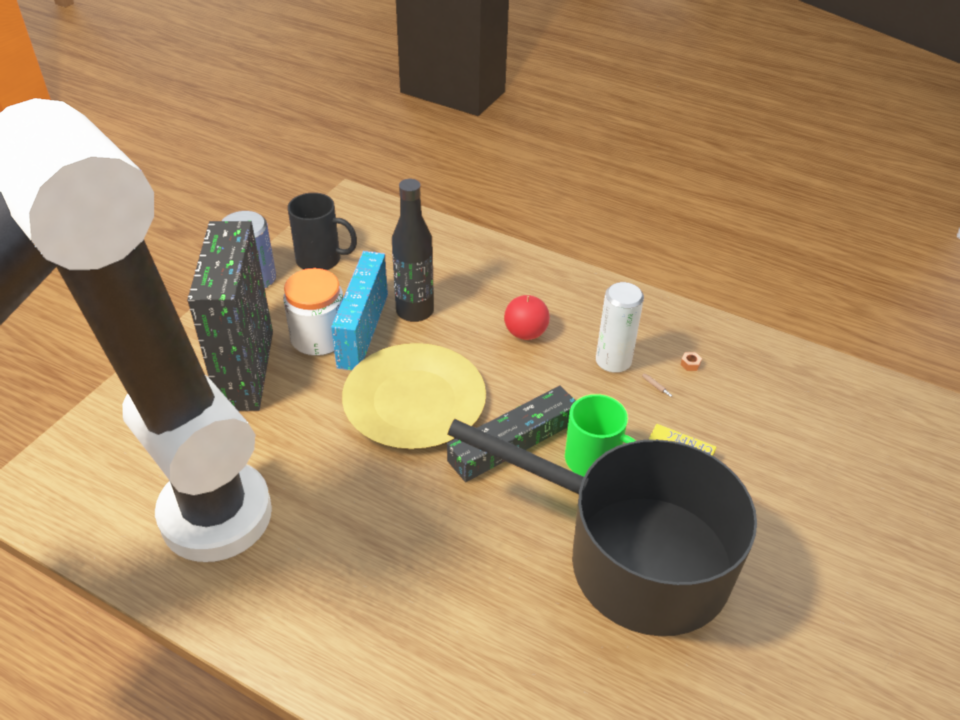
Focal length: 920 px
- point (214, 119)/point (383, 381) closer to camera: Point (383, 381)
- sensor-to-mug at (596, 422) distance: 1.2 metres
- estimated depth of point (634, 601): 1.0 metres
- the box at (360, 311) distance to camera: 1.3 metres
- the jar at (312, 309) depth from viewpoint: 1.3 metres
- larger camera distance point (722, 294) or the pot at (649, 529): Point (722, 294)
